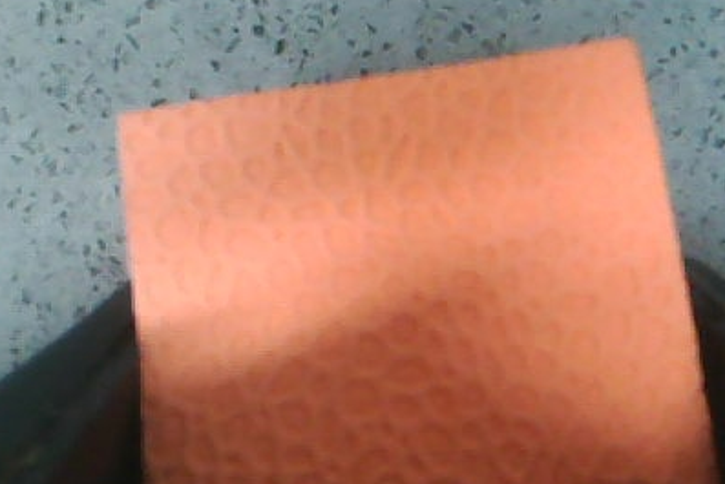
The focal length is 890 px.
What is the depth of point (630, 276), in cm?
9.6
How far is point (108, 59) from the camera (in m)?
0.165
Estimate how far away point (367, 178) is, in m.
0.098
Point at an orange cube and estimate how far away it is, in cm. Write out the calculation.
Position in the image: (402, 302)
Endpoints: (140, 352), (691, 315)
Size in the image = √((691 - 140)² + (352 - 315)²) = 552 px
True size ≈ 5.8 cm
Distance = focal length · true size / size in the image = 890 · 5.8 / 552 = 9.4 cm
